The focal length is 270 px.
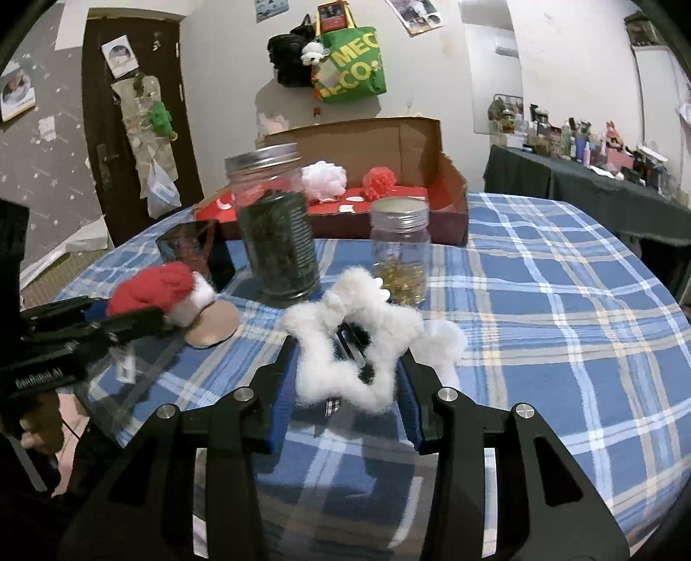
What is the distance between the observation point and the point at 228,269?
0.871ft

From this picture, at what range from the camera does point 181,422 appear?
6.2 centimetres

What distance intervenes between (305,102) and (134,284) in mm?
1440

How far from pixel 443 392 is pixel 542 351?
0.387ft

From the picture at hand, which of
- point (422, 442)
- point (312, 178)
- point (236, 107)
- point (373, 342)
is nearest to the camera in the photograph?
point (422, 442)

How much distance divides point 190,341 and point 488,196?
0.496m

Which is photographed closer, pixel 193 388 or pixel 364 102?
pixel 193 388

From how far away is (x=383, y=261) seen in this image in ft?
0.606

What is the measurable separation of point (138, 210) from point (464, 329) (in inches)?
63.47

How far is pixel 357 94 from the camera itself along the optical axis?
1024 millimetres

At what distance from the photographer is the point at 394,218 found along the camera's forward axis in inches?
6.47

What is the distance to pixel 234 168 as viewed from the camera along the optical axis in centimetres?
16.1

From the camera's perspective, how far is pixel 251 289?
9.69 inches

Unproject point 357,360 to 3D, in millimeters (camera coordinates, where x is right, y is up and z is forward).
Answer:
(6, -37, 111)

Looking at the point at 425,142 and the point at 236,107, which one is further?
the point at 236,107

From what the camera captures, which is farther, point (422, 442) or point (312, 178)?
point (312, 178)

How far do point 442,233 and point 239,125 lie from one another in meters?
1.579

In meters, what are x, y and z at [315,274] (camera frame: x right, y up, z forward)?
(-0.023, 0.001, 0.222)

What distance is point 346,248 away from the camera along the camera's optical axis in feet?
0.923

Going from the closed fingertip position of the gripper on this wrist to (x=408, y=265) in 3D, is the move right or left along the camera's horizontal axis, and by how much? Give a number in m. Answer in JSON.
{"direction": "right", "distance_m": 0.044}

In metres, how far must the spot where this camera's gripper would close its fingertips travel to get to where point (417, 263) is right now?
0.086

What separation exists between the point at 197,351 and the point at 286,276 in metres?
0.094

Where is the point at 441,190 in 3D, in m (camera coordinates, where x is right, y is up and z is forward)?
(0.157, 0.135, 0.391)

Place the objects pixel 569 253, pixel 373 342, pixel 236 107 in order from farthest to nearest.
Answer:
pixel 236 107 > pixel 569 253 > pixel 373 342

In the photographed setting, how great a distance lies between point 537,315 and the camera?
163mm

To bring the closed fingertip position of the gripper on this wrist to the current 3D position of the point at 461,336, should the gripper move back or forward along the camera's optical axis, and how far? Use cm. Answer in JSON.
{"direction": "forward", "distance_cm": 3.0}

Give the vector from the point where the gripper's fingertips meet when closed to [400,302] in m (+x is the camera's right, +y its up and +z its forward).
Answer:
(0.042, 0.016, 0.067)
